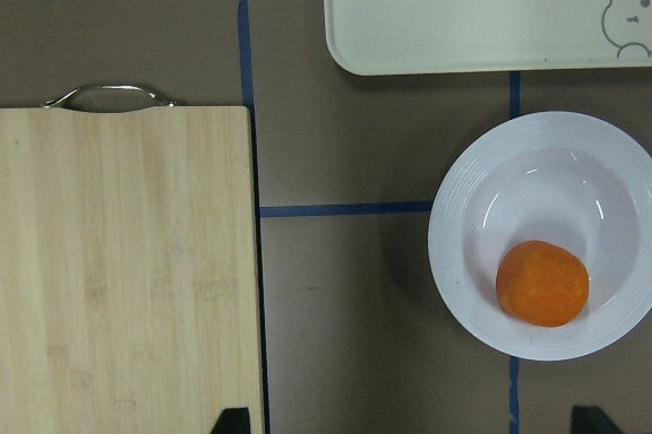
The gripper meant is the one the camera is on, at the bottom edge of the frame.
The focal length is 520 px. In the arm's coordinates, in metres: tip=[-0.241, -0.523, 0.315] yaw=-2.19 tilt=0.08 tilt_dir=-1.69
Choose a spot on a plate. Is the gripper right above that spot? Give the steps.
Plate: pixel (562, 179)
Going straight down, the gripper lands at: (357, 267)
Gap right in the image ≈ 0.189 m
Gap up in the image ≈ 0.078 m
Image right, in the arm's axes = (cos(yaw), sin(yaw)) = (cos(-2.19), sin(-2.19)) = (-0.580, -0.814)
Image up, in the arm's axes = (-sin(yaw), cos(yaw)) = (0.814, -0.580)
Move = gap right × image right + gap up × image up = 0.189 × (-0.580, -0.814) + 0.078 × (0.814, -0.580) = (-0.046, -0.199) m
Goal = tip + move = (-0.241, -0.523) + (-0.046, -0.199) = (-0.287, -0.722) m
Length of the move = √((-0.046)² + (-0.199)²) = 0.204 m
Lined up (within 0.02 m)? 0.204 ≥ 0.02, so no
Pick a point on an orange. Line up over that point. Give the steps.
Orange: pixel (541, 280)
Going straight down, the gripper lands at: (357, 267)
Gap right in the image ≈ 0.148 m
Gap up in the image ≈ -0.006 m
Image right, in the arm's axes = (cos(yaw), sin(yaw)) = (cos(-2.19), sin(-2.19)) = (-0.580, -0.814)
Image up, in the arm's axes = (-sin(yaw), cos(yaw)) = (0.814, -0.580)
Move = gap right × image right + gap up × image up = 0.148 × (-0.580, -0.814) + (-0.006) × (0.814, -0.580) = (-0.091, -0.117) m
Goal = tip + move = (-0.241, -0.523) + (-0.091, -0.117) = (-0.332, -0.640) m
Length of the move = √((-0.091)² + (-0.117)²) = 0.148 m
Lined up before moving (within 0.02 m)? 0.148 ≥ 0.02, so no
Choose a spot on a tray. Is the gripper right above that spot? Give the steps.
Tray: pixel (401, 16)
Going straight down, the gripper lands at: (357, 267)
Gap right in the image ≈ 0.043 m
Gap up in the image ≈ 0.224 m
Image right, in the arm's axes = (cos(yaw), sin(yaw)) = (cos(-2.19), sin(-2.19)) = (-0.580, -0.814)
Image up, in the arm's axes = (-sin(yaw), cos(yaw)) = (0.814, -0.580)
Move = gap right × image right + gap up × image up = 0.043 × (-0.580, -0.814) + 0.224 × (0.814, -0.580) = (0.157, -0.165) m
Goal = tip + move = (-0.241, -0.523) + (0.157, -0.165) = (-0.084, -0.688) m
Length of the move = √(0.157² + (-0.165)²) = 0.228 m
Lined up (within 0.02 m)? 0.228 ≥ 0.02, so no
